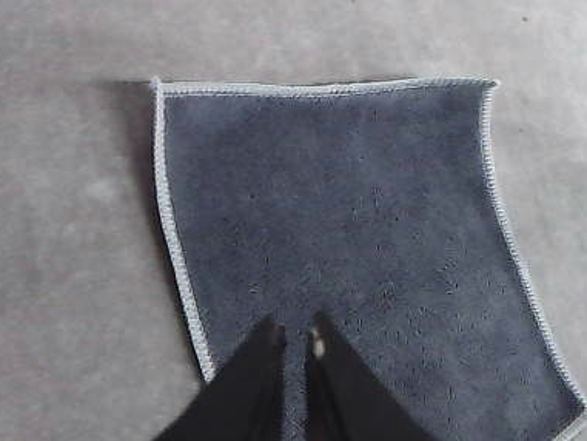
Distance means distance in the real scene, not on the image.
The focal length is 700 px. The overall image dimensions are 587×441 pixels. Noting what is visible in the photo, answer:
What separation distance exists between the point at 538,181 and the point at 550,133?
63 millimetres

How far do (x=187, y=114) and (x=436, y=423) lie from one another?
0.626ft

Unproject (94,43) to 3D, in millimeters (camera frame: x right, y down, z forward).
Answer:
(-88, -78, 305)

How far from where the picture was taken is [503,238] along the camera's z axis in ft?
1.47

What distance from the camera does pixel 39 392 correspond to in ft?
0.80

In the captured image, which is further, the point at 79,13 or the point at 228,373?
the point at 79,13

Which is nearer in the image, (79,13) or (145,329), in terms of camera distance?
(145,329)

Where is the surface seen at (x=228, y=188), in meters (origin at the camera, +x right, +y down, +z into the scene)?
(-0.030, -0.015, 0.322)

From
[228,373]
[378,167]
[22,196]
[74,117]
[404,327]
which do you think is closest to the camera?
[228,373]

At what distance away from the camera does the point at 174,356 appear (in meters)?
0.28

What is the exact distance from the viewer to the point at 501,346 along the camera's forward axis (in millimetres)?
408

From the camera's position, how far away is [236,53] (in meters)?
0.36

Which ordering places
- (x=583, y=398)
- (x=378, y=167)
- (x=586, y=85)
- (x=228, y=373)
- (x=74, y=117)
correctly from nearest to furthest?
(x=228, y=373) < (x=74, y=117) < (x=378, y=167) < (x=583, y=398) < (x=586, y=85)

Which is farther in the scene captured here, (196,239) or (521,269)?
(521,269)

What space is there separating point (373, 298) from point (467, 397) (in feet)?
0.24

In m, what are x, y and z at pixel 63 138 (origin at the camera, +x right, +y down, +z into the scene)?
(-0.092, -0.033, 0.280)

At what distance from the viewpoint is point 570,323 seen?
1.553 ft

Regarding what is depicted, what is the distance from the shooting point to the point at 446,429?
35.3 centimetres

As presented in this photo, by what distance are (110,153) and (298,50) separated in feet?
0.48

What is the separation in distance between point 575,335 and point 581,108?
9.02 inches

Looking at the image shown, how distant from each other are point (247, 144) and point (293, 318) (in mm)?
87

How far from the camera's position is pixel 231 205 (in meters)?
0.32

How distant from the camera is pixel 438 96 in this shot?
0.42m
